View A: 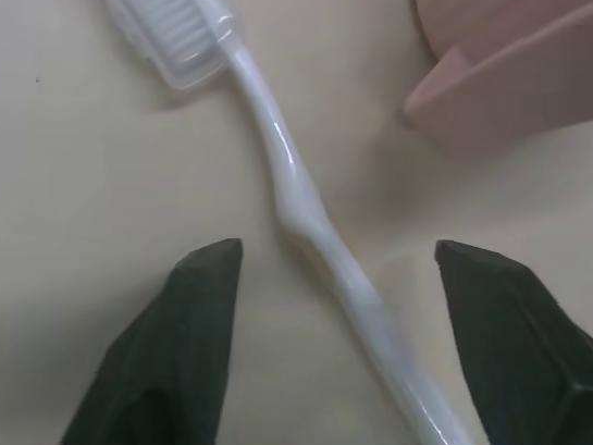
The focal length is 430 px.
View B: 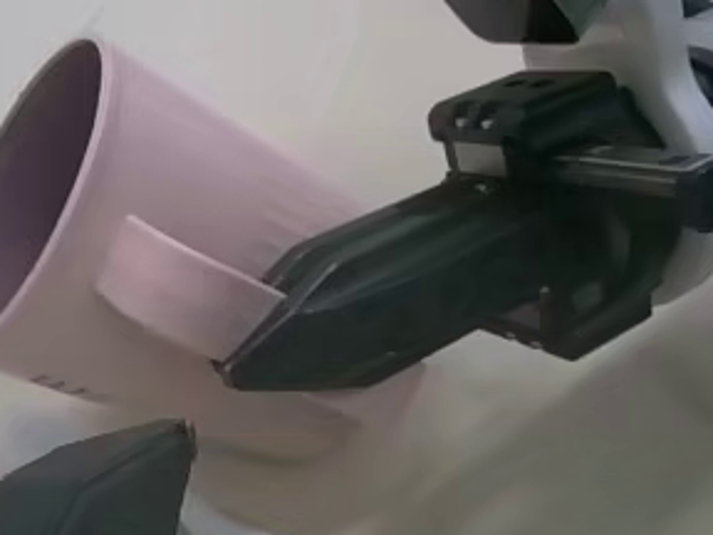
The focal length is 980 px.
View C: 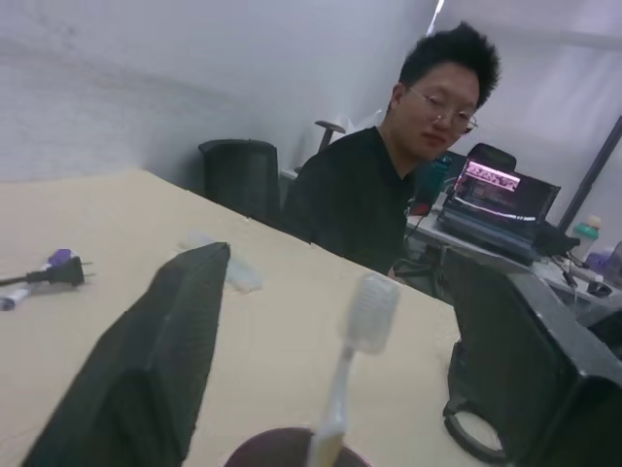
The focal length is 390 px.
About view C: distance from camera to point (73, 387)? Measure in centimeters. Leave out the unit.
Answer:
6.3
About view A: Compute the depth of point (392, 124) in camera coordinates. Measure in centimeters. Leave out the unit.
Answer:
11.7
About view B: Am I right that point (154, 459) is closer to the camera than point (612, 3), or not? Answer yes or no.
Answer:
yes
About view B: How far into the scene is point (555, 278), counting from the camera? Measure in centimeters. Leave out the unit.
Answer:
21.9
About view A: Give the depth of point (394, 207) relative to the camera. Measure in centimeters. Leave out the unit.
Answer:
11.4
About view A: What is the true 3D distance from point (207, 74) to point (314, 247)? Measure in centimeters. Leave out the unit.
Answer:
4.9
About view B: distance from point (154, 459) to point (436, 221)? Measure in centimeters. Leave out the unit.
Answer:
13.0
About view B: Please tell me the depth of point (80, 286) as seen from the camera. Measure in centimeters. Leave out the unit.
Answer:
20.3
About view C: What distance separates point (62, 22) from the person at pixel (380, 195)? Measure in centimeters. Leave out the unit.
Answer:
69.8
